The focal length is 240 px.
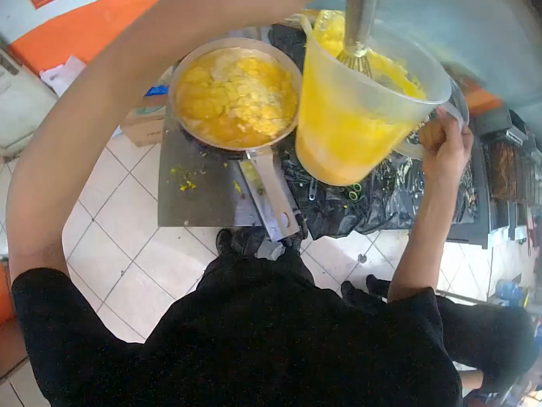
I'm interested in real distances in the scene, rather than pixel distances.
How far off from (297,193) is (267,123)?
10.36 inches

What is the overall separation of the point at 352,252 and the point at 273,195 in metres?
1.313

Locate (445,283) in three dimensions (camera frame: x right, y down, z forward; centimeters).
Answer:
(159.1, 68.3, 166.1)

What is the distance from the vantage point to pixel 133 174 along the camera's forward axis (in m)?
1.329

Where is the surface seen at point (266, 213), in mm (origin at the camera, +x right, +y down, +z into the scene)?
(-11, 26, 638)

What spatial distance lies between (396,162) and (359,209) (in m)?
0.261

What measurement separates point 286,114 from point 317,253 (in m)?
1.242

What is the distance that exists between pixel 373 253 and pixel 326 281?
41.0 centimetres

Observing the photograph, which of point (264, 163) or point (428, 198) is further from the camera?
point (264, 163)

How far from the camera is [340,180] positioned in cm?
44.1

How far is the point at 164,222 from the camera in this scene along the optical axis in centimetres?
63.7

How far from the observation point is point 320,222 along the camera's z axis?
710 mm

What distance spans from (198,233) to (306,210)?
0.903 meters

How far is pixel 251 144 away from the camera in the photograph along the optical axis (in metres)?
0.508

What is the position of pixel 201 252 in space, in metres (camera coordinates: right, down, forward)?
(-0.421, 0.294, 1.389)

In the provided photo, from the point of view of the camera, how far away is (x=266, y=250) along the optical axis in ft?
3.930

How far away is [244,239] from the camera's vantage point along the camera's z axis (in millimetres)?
1262

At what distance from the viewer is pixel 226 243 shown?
1.347 m

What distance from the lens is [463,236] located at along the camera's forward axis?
3.297 ft
